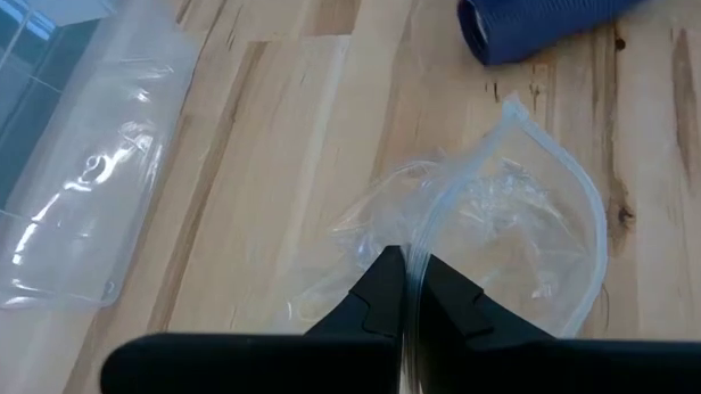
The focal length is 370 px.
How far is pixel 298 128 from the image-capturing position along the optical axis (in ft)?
0.834

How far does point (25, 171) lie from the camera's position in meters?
0.319

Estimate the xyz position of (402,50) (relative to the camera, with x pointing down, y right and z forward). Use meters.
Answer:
(-0.101, 0.036, 0.254)

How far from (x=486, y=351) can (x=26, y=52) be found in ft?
1.398

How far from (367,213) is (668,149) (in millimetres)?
162

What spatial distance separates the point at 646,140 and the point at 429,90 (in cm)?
12.2

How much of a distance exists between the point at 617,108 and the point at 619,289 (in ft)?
0.327

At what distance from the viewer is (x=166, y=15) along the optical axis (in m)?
0.343

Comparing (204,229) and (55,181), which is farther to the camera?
(55,181)

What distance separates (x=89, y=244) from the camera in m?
0.268

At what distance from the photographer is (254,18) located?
308 millimetres

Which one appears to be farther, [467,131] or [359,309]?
[467,131]

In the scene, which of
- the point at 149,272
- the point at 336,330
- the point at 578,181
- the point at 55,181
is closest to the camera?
the point at 336,330

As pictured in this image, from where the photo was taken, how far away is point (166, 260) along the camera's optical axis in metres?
0.244

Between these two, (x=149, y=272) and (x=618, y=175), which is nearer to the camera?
(x=618, y=175)

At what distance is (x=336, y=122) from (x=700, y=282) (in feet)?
0.685

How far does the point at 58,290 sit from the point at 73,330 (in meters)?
0.035

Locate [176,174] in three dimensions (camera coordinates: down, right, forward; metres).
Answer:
(-0.016, -0.126, 0.270)

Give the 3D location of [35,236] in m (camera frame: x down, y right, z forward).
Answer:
(0.030, -0.242, 0.286)

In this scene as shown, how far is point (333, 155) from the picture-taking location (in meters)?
0.239

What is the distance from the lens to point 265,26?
30.1cm

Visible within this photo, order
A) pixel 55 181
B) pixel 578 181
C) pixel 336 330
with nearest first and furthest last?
pixel 336 330
pixel 578 181
pixel 55 181

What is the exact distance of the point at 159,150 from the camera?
0.283 metres
